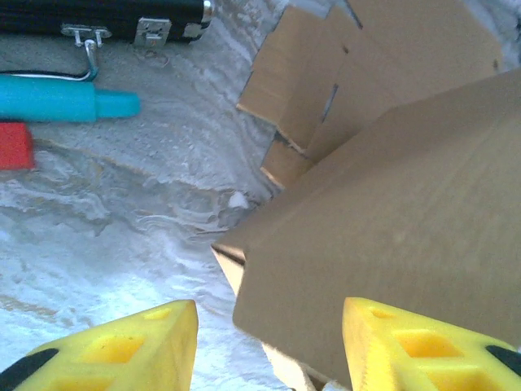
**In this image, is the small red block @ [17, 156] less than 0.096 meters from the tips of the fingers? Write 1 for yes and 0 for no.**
0

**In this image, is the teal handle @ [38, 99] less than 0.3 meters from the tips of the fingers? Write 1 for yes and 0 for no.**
1

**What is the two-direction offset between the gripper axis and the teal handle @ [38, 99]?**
left by 0.171 meters, then up by 0.035 meters

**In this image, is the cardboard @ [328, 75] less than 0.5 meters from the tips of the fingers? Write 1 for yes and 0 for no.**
1

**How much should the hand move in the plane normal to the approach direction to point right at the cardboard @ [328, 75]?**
right by 0.075 meters, then up by 0.036 meters

